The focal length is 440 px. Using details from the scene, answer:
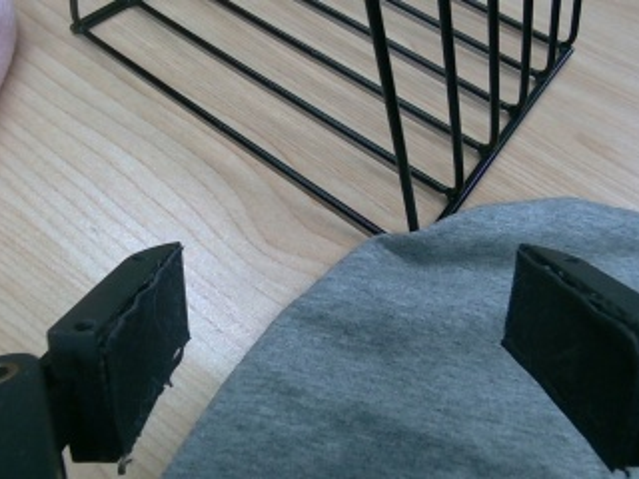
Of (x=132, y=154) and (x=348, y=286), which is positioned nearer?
(x=348, y=286)

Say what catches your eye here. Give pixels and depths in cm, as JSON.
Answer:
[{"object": "grey hat", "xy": [446, 340], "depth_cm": 13.9}]

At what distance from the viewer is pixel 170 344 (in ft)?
0.287

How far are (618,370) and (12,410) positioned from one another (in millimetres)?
83

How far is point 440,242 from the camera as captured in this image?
0.147 metres

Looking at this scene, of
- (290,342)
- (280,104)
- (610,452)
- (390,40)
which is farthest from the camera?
(390,40)

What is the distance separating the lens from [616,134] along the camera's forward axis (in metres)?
0.204

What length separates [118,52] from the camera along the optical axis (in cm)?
19.7

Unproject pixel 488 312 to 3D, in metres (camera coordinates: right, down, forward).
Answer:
(0.055, 0.024, 0.142)

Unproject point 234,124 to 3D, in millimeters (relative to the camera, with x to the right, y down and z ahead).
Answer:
(-36, -49, 184)

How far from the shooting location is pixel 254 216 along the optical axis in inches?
6.42

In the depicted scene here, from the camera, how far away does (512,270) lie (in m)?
0.152

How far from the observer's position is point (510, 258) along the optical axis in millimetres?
151

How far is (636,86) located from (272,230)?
0.202 m

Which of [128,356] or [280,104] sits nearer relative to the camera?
[128,356]

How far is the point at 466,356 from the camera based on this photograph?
0.139 metres

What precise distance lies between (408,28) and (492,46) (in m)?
0.086

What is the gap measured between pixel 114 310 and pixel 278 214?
0.334 feet
